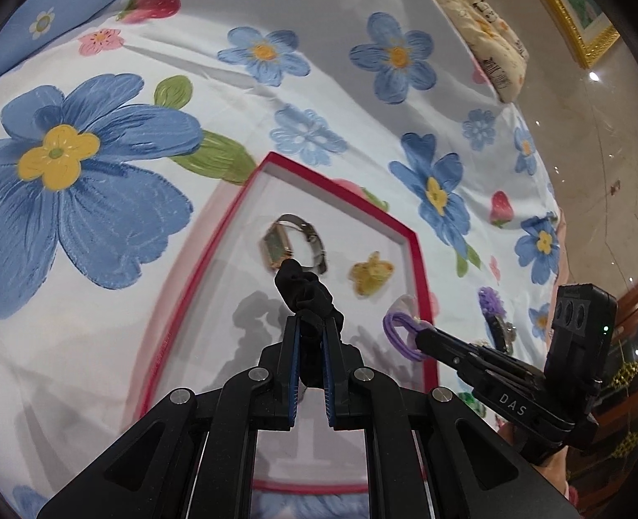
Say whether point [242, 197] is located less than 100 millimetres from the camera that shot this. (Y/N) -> N
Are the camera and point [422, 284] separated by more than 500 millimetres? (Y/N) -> N
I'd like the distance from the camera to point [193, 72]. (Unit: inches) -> 9.4 inches
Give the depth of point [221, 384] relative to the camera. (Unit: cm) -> 13.4 centimetres
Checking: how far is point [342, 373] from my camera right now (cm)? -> 8.2 centimetres
